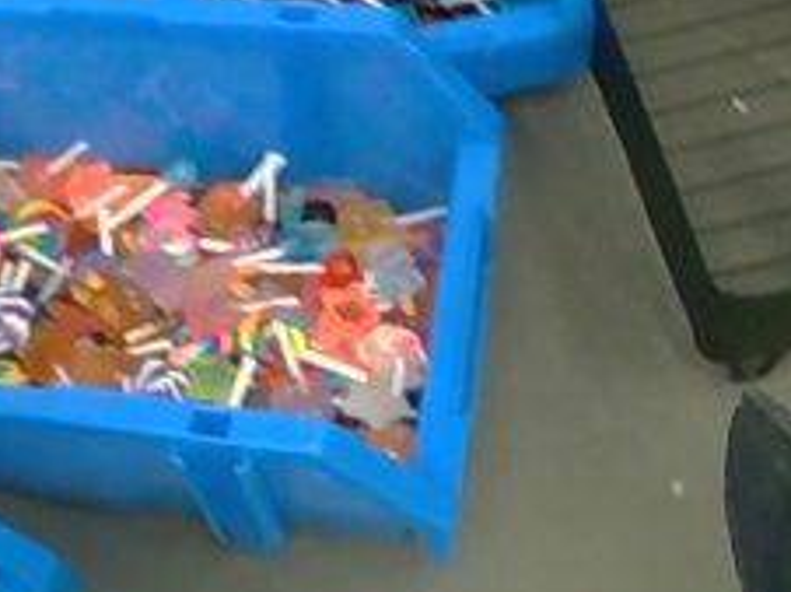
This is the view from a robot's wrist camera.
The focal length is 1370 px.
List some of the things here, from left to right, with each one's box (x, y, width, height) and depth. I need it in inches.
lollipop: [0, 200, 70, 73]; 20.0 in
lollipop: [238, 308, 74, 70]; 18.2 in
lollipop: [357, 322, 70, 63]; 18.6 in

